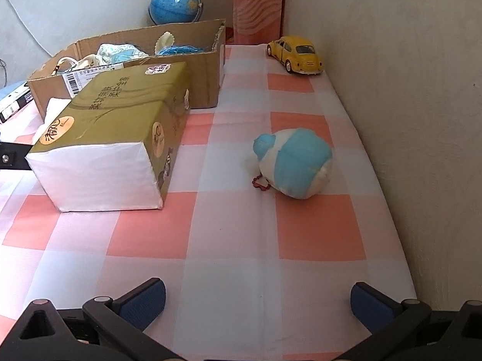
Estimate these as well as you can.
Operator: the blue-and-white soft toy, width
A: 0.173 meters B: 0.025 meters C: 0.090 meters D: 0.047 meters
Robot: D
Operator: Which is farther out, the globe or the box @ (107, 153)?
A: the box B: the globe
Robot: B
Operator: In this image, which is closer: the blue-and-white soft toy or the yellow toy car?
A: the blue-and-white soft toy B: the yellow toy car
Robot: A
